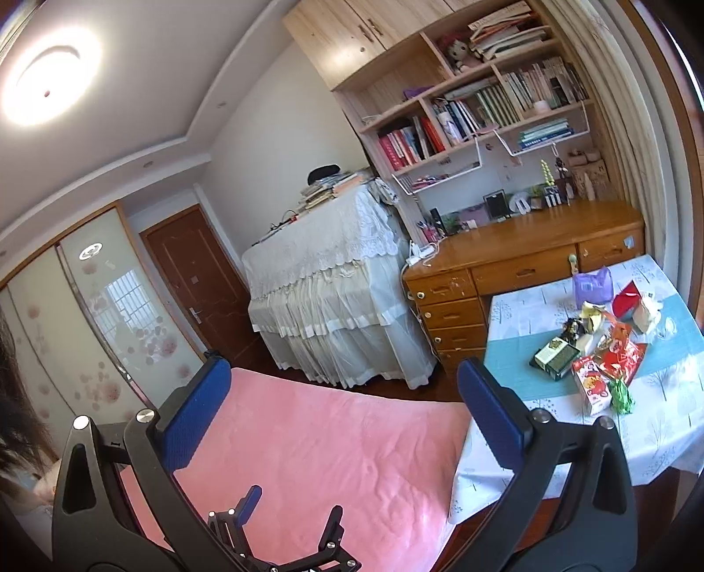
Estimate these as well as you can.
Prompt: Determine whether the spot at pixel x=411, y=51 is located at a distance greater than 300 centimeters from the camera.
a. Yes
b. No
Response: b

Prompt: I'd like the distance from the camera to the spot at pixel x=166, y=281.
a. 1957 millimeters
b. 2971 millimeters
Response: b

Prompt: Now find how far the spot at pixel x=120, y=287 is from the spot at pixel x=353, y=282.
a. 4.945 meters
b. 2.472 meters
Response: b

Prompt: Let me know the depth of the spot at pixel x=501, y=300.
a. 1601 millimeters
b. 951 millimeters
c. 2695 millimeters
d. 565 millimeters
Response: b

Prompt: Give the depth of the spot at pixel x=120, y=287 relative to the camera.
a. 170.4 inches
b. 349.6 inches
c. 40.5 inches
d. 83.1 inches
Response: d

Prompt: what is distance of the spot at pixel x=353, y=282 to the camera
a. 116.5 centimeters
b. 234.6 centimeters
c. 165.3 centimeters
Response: c

